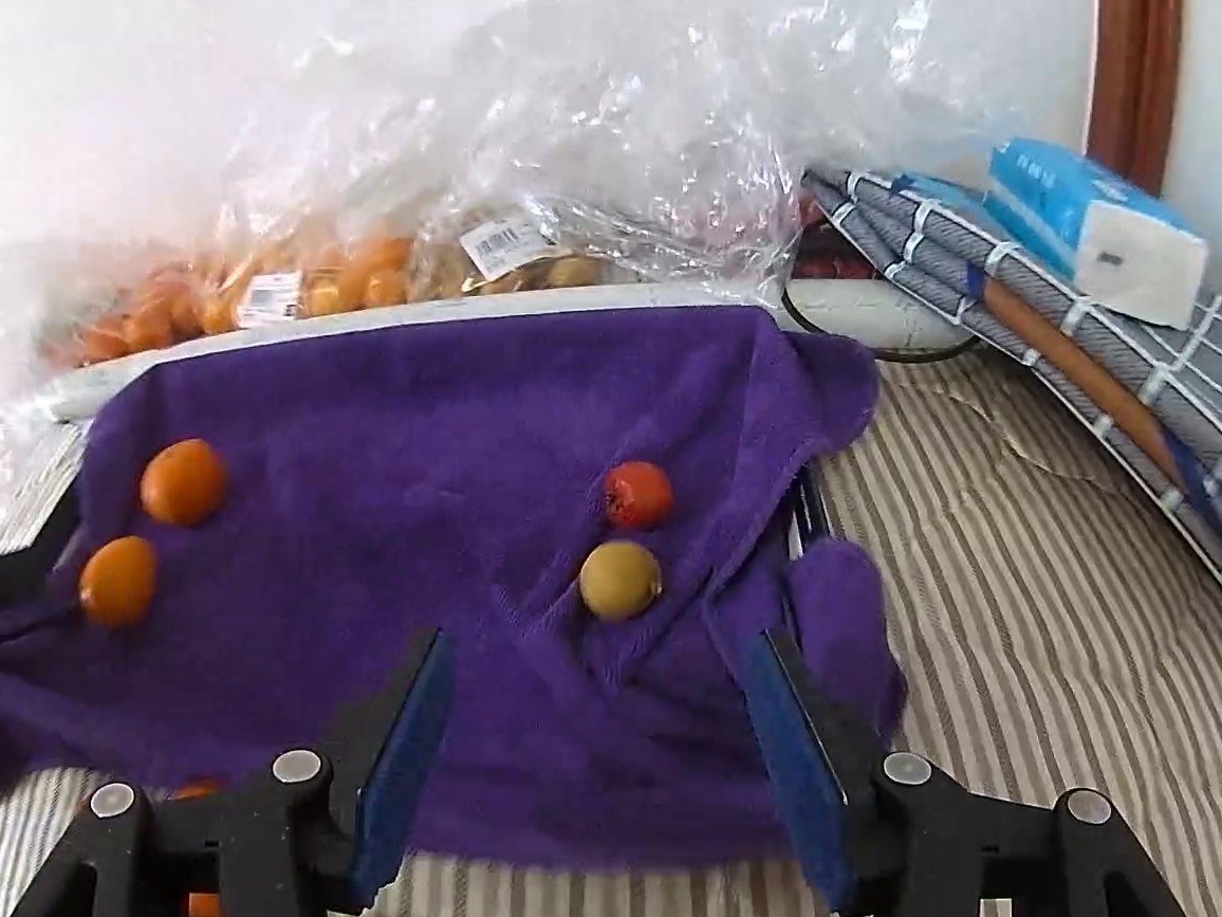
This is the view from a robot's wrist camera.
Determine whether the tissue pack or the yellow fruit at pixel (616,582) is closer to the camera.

The yellow fruit.

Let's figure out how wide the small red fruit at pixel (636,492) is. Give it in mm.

23 mm.

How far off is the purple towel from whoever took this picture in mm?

275 mm.

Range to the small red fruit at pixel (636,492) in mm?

217 mm.

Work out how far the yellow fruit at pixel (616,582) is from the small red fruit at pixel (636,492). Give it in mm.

37 mm.

